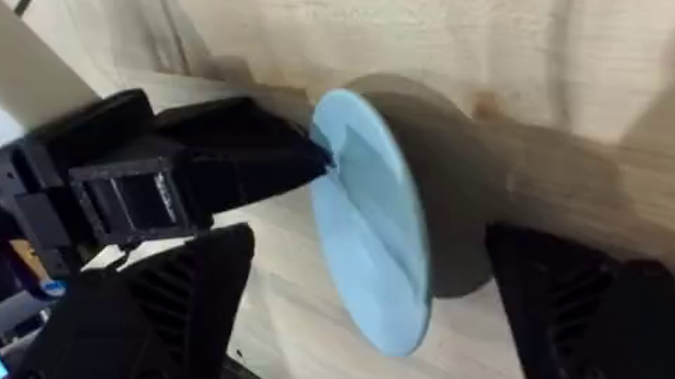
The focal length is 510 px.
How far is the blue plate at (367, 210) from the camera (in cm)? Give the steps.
True size: about 10.7 cm
Endpoints: (339, 90), (402, 354)
Size in the image = sqrt((402 - 339)^2 + (354 - 90)^2) = 271 px
Distance = focal length * true size / size in the image = 510 * 10.7 / 271 = 20.1 cm
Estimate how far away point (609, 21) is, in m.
0.14
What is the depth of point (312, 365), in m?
0.38
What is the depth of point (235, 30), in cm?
25.9
